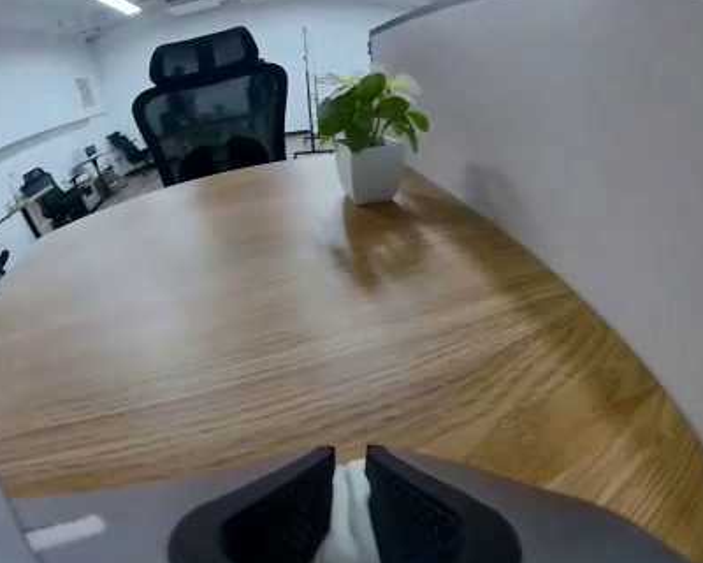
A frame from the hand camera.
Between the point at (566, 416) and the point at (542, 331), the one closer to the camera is the point at (566, 416).
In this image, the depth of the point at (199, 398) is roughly 128 millimeters.
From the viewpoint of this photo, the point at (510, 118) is 221 millimeters away.
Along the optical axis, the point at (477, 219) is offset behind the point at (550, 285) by 92 millimeters.
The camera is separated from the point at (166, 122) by 738 millimeters.
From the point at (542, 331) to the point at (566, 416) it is 62 millimeters.
